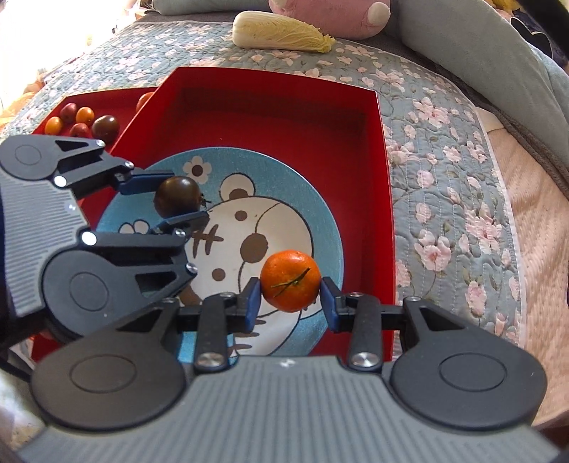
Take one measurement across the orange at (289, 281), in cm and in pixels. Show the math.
True size ≈ 3.4 cm
Edge pixels: (284, 311), (295, 250)
Size in the image = √((295 − 284)² + (311 − 250)²) = 62 px
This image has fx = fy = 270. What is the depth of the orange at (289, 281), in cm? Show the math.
Depth = focal length × true size ÷ size in the image = 270 × 3.4 ÷ 62 = 14.8 cm
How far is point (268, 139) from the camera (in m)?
0.285
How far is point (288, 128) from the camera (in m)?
0.294
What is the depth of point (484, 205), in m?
0.269
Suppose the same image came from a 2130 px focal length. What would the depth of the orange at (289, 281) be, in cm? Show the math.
Depth = focal length × true size ÷ size in the image = 2130 × 3.4 ÷ 62 = 116.8 cm
